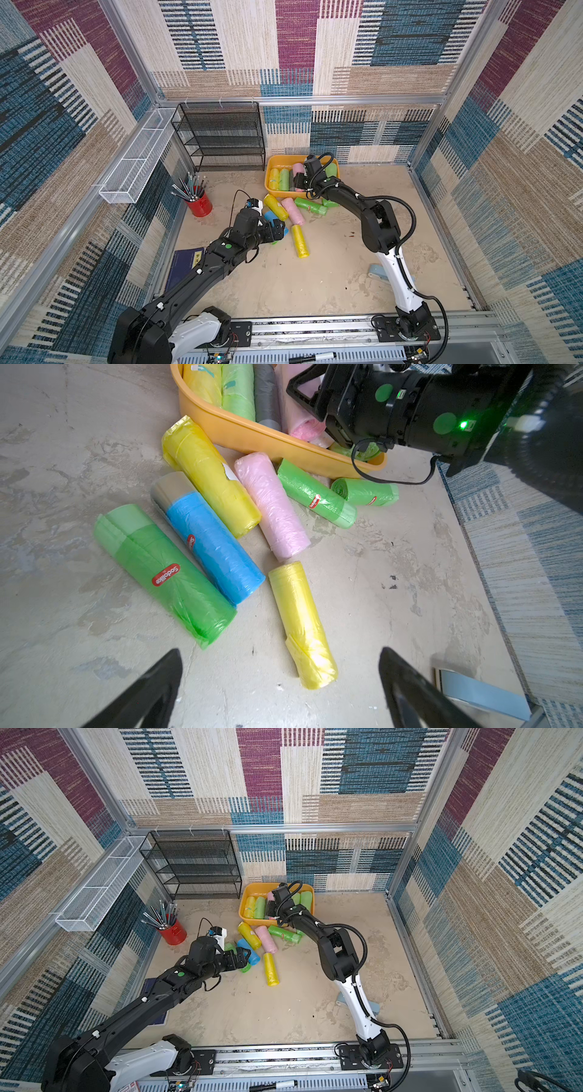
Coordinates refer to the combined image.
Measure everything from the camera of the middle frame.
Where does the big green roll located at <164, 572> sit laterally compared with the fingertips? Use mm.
107 millimeters left
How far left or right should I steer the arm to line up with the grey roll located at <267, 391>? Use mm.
21 millimeters left
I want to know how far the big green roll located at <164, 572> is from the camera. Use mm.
185 millimeters
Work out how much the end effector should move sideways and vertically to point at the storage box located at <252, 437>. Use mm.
37 millimeters left, 80 millimeters up
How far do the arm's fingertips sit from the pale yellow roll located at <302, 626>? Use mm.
144 millimeters
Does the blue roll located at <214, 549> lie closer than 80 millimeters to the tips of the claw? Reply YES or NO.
NO
